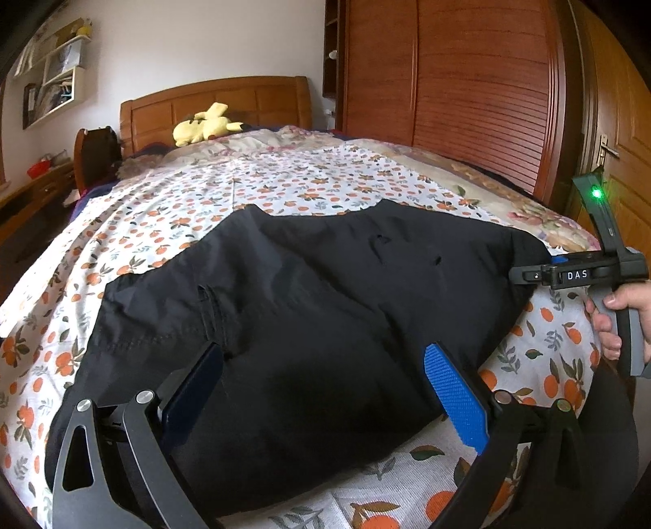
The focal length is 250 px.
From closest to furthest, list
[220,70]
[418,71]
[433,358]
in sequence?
1. [433,358]
2. [418,71]
3. [220,70]

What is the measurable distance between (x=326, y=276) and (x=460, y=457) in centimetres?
18.4

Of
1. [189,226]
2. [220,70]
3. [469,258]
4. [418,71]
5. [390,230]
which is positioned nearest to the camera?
[469,258]

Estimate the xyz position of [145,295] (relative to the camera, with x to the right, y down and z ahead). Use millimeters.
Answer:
(-184, 22, 211)

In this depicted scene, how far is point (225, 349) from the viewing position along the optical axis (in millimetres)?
151

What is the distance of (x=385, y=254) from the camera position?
26.1cm

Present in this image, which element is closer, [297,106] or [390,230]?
[390,230]

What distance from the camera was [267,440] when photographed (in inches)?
3.93

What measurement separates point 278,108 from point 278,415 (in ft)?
6.759

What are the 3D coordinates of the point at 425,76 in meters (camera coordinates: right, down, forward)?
(0.477, -0.931, 0.833)

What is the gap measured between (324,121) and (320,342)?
2245mm

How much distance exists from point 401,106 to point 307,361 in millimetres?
1366

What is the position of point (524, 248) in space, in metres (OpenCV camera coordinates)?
(0.234, -0.030, 0.223)

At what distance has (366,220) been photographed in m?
0.332

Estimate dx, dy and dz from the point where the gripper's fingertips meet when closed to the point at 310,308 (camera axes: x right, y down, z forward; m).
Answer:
(-0.010, -0.009, 0.058)

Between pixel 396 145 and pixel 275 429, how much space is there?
1072mm

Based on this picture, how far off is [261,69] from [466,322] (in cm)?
218.6

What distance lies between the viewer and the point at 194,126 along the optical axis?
127.8cm

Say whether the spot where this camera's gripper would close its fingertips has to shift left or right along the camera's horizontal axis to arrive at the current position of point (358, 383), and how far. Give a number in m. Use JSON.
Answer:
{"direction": "right", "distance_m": 0.020}

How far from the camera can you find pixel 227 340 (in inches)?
6.26

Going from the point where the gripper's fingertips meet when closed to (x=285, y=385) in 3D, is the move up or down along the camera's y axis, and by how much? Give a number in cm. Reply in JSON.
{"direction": "down", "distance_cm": 2.7}

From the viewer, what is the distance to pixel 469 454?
110 millimetres

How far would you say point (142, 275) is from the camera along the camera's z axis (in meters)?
0.266

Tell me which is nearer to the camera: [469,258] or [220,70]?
[469,258]

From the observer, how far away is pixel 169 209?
50.2cm

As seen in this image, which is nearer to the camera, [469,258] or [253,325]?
[253,325]

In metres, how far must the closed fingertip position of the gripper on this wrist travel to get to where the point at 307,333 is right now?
0.037
